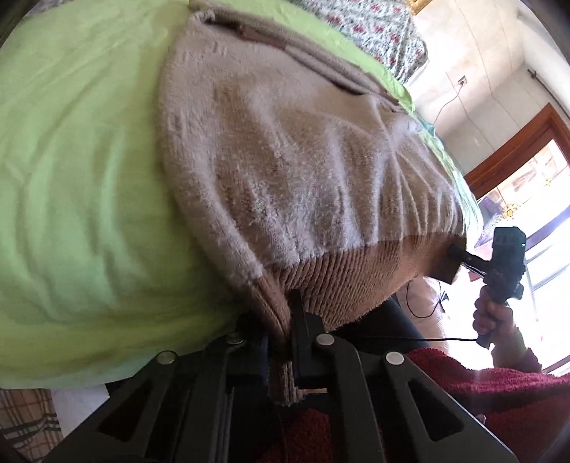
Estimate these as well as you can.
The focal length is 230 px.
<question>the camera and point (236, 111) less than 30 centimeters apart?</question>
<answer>Yes.</answer>
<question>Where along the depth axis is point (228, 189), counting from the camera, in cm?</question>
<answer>9.3</answer>
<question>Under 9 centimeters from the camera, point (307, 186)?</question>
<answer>No.</answer>
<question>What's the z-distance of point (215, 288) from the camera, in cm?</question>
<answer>9.5</answer>
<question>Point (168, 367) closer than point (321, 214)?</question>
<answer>Yes.</answer>
